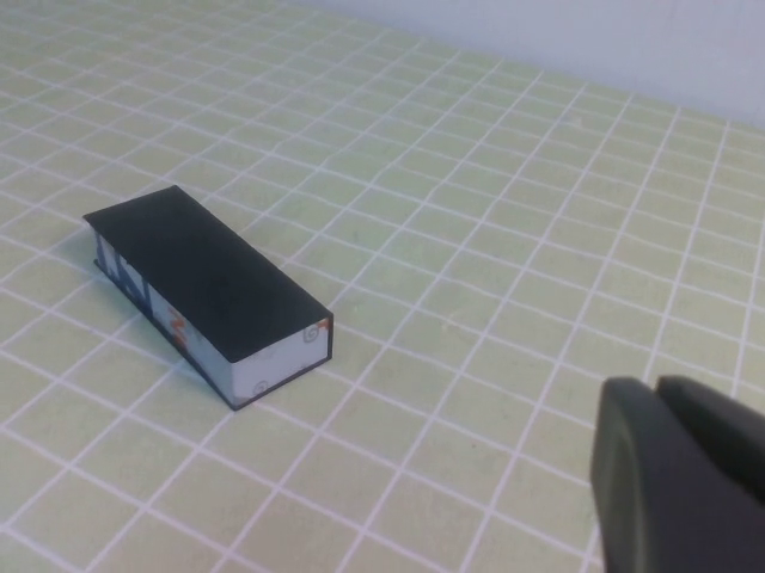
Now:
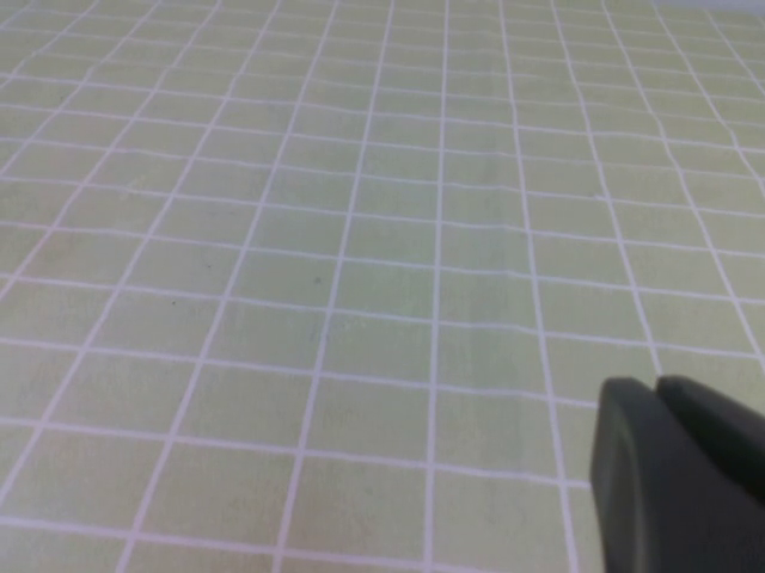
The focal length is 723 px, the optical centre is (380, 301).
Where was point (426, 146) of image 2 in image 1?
[726, 333]
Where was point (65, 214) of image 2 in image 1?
[398, 333]
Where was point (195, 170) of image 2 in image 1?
[506, 312]
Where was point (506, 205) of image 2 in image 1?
out of view
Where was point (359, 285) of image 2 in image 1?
hidden
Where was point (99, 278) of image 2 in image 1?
[418, 404]
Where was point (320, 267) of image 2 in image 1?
hidden
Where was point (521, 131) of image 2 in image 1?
out of view
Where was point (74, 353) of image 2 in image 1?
[393, 471]
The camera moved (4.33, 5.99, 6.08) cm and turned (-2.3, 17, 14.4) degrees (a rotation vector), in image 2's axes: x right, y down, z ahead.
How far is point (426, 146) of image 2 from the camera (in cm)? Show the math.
In image 1: (726, 333)
Lens distortion: small
Corrected for the turn = (726, 333) rotated by (2.3, -17, -14.4) degrees = (485, 249)
Shift in y = 249 - 146 = 103 px
Pixels from centre = 249 - 301 = -52 px
Depth = (focal length × move down - pixels from centre × move ahead) / shift = (723 × 5.99 - (-52) × 6.08) / 103 = (4330.77 - (-316.16)) / 103 = 4646.93 / 103 = 45.1 cm
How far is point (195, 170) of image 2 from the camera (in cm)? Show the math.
In image 1: (506, 312)
Lens distortion: small
Corrected for the turn = (506, 312) rotated by (2.3, -17, -14.4) degrees = (287, 279)
Shift in y = 279 - 170 = 109 px
Pixels from centre = 279 - 301 = -22 px
Depth = (focal length × move down - pixels from centre × move ahead) / shift = (723 × 5.99 - (-22) × 6.08) / 109 = (4330.77 - (-133.76)) / 109 = 4464.53 / 109 = 41.0 cm
